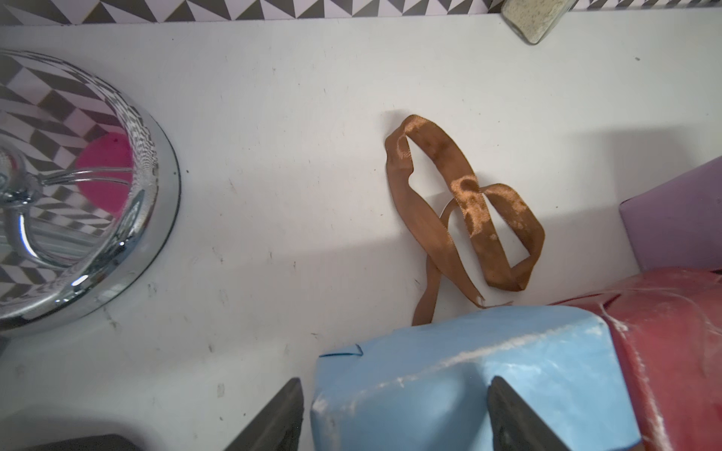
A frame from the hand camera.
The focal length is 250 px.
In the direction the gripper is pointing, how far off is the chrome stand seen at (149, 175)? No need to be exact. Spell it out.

Nine centimetres.

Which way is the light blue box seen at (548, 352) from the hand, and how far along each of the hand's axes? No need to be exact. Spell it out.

Seven centimetres to the right, zero centimetres up, one centimetre forward.

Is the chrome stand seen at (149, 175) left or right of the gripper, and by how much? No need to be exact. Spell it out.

Thirteen centimetres to the left.

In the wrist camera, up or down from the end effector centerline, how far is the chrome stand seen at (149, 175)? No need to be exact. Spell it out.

Five centimetres up.

